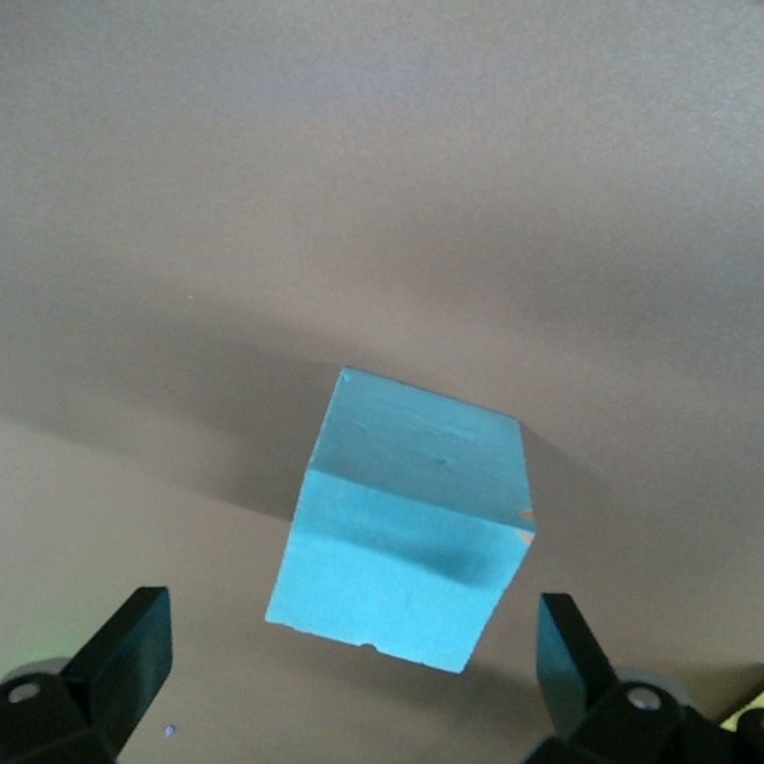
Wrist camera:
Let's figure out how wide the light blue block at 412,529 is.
About 60 millimeters
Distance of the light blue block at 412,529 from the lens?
About 162 millimeters
